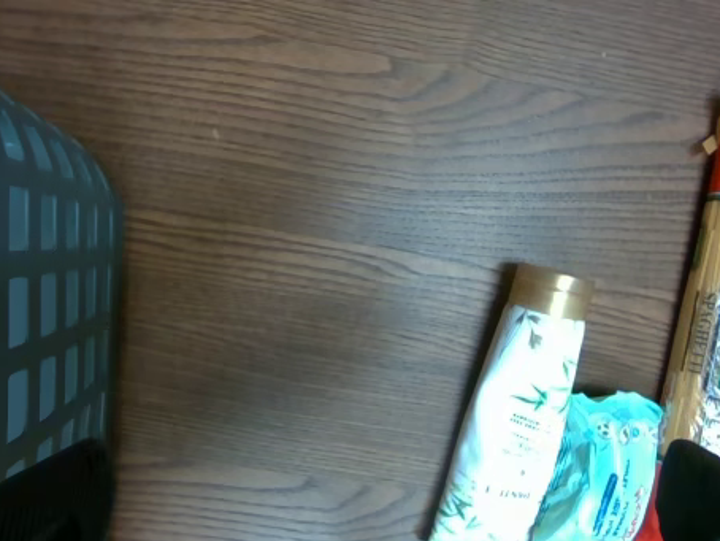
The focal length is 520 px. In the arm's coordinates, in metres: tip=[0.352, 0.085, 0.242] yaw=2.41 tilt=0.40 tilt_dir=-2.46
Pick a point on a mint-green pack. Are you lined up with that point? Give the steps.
Mint-green pack: at (592, 513)
Going straight down, the gripper lands at: (352, 316)
Error right in the image: about 0.155 m
Error up in the image: about -0.125 m
Image right, in the arm's axes = (cos(yaw), sin(yaw)) = (cos(2.41), sin(2.41)) = (-0.744, 0.668)
Image up, in the arm's axes = (-sin(yaw), cos(yaw)) = (-0.668, -0.744)
Move = error right * image right + error up * image up = 0.155 * (-0.744, 0.668) + (-0.125) * (-0.668, -0.744) = (-0.032, 0.197) m
Target = tip + move = (0.352, 0.085) + (-0.032, 0.197) = (0.320, 0.282) m
Distance to move = sqrt((-0.032)^2 + 0.197^2) = 0.200 m
Lined up (within 0.02 m)? 0.200 >= 0.02, so no
